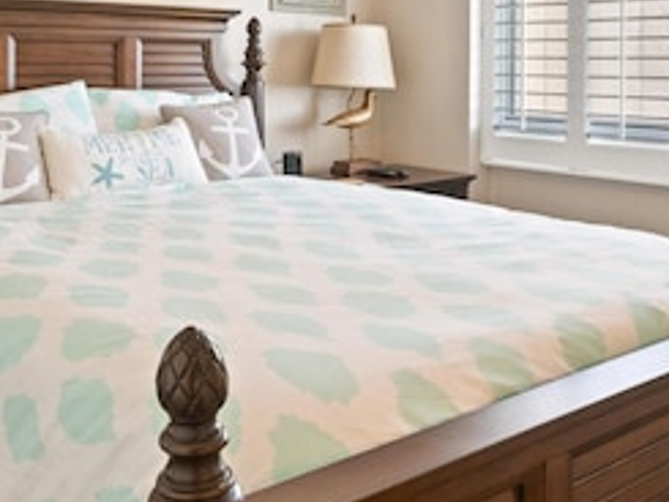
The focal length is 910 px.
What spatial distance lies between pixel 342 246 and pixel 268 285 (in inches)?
17.0

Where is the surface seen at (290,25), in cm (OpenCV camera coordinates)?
(-22, -109, 432)

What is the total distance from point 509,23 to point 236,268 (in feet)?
8.70

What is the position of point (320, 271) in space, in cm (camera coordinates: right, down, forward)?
(-3, 4, 196)

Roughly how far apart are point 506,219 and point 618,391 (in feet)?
4.07

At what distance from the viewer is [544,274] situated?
1.95 m

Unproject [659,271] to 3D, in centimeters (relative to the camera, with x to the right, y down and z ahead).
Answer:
(69, 4, 202)

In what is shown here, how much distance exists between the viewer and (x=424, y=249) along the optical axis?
2217 mm

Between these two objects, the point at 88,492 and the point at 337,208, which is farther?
the point at 337,208

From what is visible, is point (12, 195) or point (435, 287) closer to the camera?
point (435, 287)

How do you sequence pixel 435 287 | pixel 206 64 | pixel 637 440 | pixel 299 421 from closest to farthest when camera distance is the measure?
pixel 299 421 < pixel 637 440 < pixel 435 287 < pixel 206 64

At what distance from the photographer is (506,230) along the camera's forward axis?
2457mm

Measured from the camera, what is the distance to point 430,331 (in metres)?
1.55

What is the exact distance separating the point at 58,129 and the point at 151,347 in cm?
182

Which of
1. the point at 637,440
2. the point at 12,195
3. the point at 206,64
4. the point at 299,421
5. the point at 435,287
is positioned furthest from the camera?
the point at 206,64

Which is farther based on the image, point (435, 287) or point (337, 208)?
point (337, 208)

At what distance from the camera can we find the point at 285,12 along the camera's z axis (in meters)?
4.28

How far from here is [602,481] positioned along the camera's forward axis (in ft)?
4.79

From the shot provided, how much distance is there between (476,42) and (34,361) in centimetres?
324

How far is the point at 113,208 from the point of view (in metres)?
2.66

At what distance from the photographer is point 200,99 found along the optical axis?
11.8ft

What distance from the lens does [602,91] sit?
3.85 meters

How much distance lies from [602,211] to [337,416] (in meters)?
2.93
